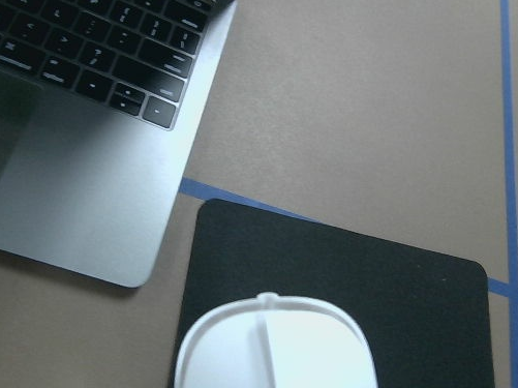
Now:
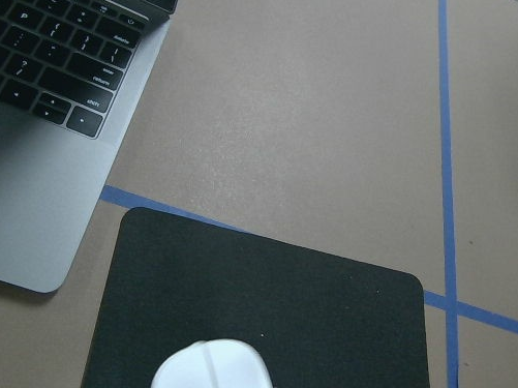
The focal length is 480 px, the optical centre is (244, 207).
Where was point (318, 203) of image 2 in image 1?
[385, 191]
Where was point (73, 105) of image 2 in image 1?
[147, 94]
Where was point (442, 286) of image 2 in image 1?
[505, 273]
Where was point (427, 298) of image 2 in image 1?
[491, 286]
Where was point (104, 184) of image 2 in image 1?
[182, 177]
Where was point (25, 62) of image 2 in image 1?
[98, 51]
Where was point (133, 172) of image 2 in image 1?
[207, 163]
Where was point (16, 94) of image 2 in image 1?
[92, 85]
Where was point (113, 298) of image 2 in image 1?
[194, 290]
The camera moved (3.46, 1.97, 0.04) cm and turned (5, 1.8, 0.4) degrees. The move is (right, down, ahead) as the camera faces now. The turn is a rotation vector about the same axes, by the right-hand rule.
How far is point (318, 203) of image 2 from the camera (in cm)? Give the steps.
Match in image 1: (385, 191)
Lens distortion: small
Corrected for the turn = (385, 191) rotated by (-5, -1.8, -0.4) degrees = (369, 232)
Shift in x = 369 - 318 = 51 px
Pixels from centre = 369 - 244 = 125 px
Depth = (focal length × move right - pixels from centre × move ahead) / shift = (480 × 3.46 - 125 × 0.04) / 51 = (1660.8 - 5) / 51 = 1655.8 / 51 = 32.5 cm
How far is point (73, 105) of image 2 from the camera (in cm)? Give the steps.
Match in image 1: (147, 94)
Lens distortion: small
Corrected for the turn = (147, 94) rotated by (-5, -1.8, -0.4) degrees = (132, 138)
Shift in x = 132 - 73 = 59 px
Pixels from centre = 132 - 244 = -112 px
Depth = (focal length × move right - pixels from centre × move ahead) / shift = (480 × 3.46 - (-112) × 0.04) / 59 = (1660.8 - (-4.48)) / 59 = 1665.28 / 59 = 28.2 cm
